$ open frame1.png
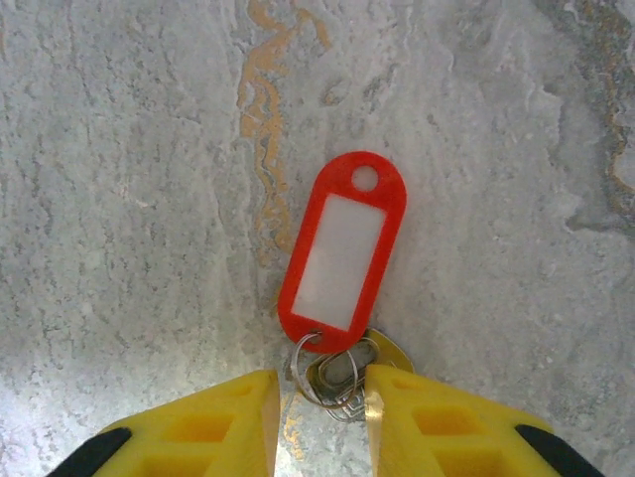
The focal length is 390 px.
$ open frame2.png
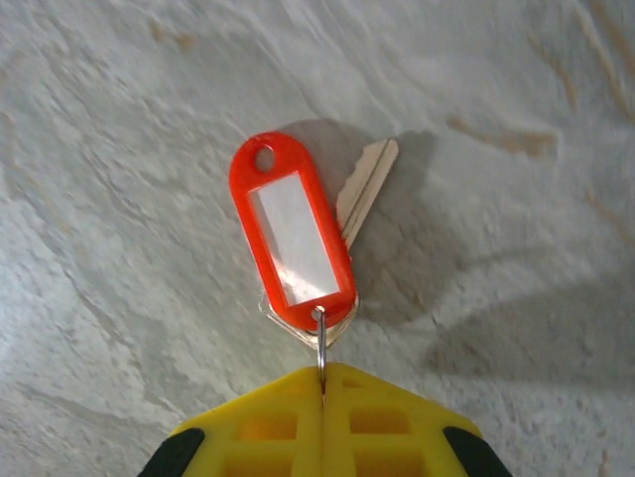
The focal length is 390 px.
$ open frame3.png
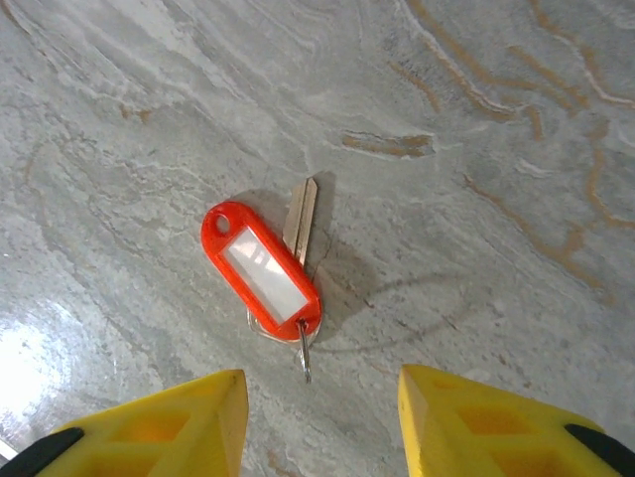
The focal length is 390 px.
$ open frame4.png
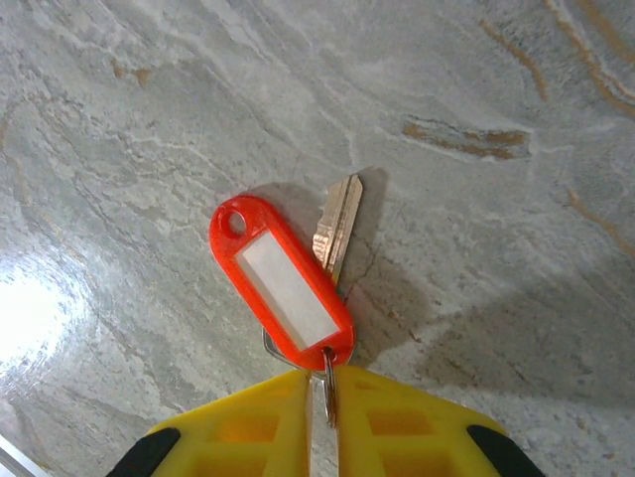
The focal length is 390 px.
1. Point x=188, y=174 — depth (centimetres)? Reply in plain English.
Around 9.9 centimeters.
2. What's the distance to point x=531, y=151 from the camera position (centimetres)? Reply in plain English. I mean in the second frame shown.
It's about 8.5 centimeters away.
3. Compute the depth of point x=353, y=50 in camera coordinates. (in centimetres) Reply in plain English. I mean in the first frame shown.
8.9 centimeters or so.
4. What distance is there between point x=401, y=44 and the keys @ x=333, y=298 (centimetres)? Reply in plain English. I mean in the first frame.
About 6.1 centimeters.
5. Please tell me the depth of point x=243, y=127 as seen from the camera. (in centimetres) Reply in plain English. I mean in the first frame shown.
Point x=243, y=127 sits about 9.3 centimeters away.
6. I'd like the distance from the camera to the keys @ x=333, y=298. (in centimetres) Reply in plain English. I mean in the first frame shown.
Roughly 9.4 centimeters.
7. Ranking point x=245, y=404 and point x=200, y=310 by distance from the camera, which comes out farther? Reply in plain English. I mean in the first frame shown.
Point x=200, y=310 is further away.
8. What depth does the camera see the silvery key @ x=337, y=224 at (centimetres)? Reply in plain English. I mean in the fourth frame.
I'd say 8.9 centimeters.
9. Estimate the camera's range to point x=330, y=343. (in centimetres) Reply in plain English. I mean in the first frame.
Close to 9.3 centimeters.
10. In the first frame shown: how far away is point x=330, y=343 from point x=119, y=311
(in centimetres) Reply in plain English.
About 5.6 centimeters apart.
